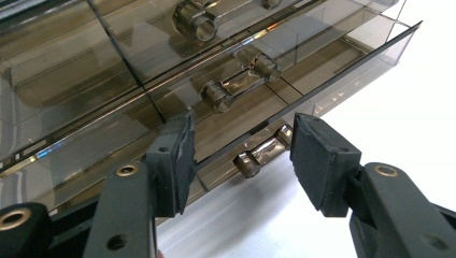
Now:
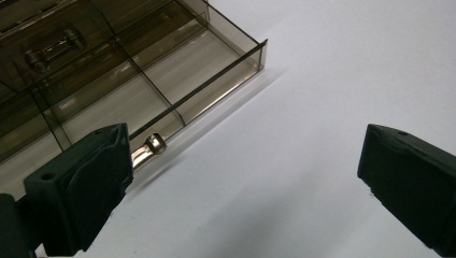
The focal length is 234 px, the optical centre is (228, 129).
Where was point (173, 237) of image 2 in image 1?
out of view
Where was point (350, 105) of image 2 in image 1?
out of view
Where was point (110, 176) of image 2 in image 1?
on the gripper
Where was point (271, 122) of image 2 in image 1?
out of view
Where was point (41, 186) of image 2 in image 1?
on the gripper
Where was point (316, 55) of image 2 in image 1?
out of view
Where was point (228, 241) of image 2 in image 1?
out of view
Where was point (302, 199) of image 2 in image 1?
out of view
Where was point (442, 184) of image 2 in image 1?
on the gripper
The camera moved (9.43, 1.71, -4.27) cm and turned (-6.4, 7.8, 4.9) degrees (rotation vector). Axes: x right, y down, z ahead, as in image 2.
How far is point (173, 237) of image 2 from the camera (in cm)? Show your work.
Same point in image 1: out of view, so can't triangulate
Depth: about 13.9 cm
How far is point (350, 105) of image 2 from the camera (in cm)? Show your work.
Same point in image 1: out of view, so can't triangulate
Depth: about 16.7 cm
